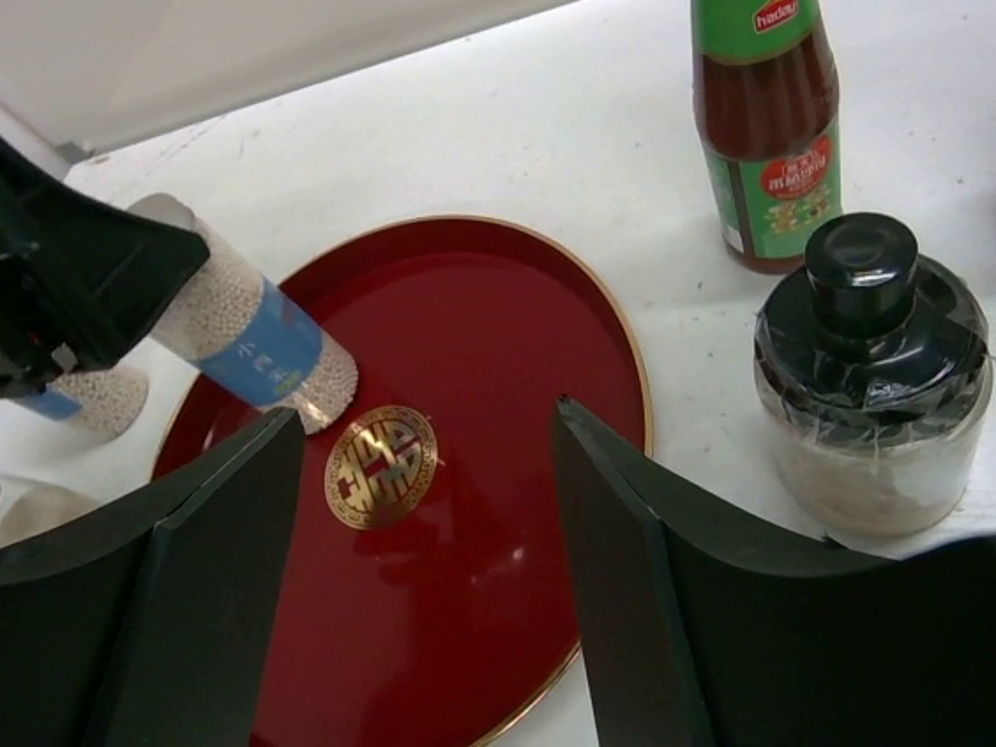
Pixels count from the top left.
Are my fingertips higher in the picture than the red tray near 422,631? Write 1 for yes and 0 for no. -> 1
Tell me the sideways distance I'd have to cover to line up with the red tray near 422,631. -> left: 0.006 meters
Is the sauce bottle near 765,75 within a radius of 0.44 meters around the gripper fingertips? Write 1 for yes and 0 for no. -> 1
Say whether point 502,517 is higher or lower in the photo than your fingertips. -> lower
